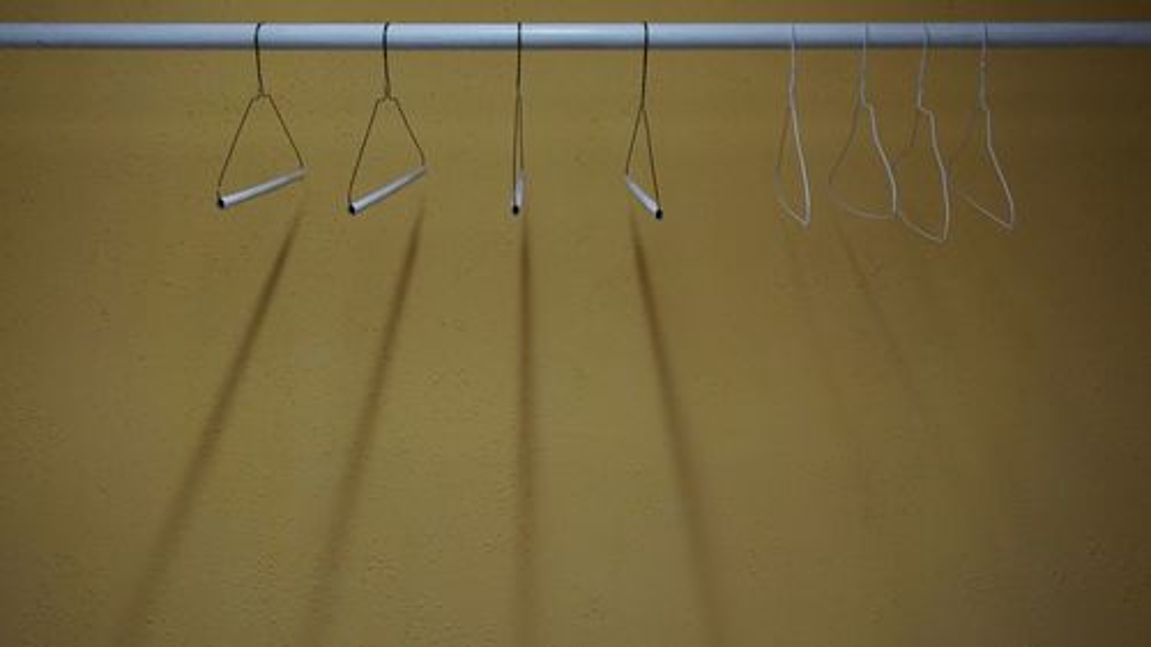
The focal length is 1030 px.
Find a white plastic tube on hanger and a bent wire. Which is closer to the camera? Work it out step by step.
White plastic tube on hanger: at (261, 189), depth ≈ 102.0 cm
Bent wire: at (935, 153), depth ≈ 122.8 cm
Depths: 102.0 < 122.8
Closer: white plastic tube on hanger
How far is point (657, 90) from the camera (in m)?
1.309
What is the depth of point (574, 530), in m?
1.333
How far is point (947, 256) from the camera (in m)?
1.326
